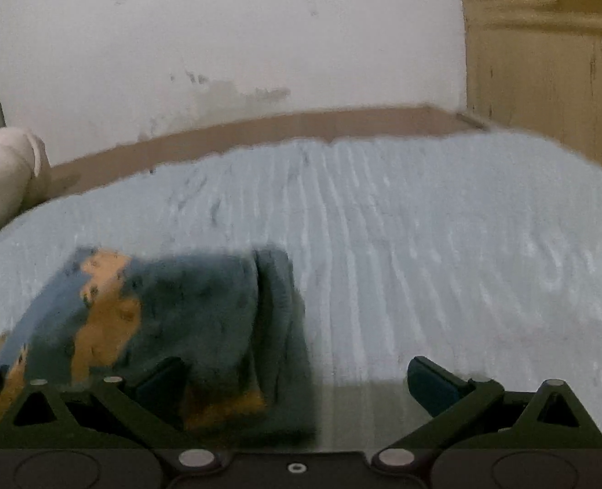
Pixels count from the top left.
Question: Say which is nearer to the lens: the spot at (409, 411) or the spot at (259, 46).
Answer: The spot at (409, 411)

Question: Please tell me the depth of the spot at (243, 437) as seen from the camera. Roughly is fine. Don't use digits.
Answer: Fourteen centimetres

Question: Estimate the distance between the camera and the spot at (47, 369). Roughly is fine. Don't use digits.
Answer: Sixteen centimetres

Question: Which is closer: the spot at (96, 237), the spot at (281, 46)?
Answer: The spot at (96, 237)

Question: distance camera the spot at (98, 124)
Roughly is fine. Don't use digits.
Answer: One hundred thirty-one centimetres

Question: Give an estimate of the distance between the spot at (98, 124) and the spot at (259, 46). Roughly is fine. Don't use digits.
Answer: Eighty-one centimetres

